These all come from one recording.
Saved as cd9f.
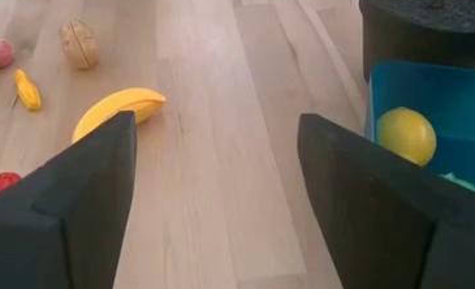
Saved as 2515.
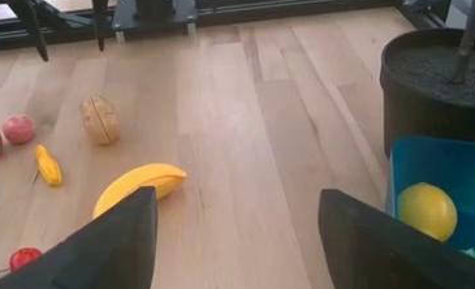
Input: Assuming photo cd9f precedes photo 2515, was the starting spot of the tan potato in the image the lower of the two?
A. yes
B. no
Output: B.
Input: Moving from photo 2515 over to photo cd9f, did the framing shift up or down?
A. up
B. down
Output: B.
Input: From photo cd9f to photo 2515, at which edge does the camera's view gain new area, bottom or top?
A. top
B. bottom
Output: A.
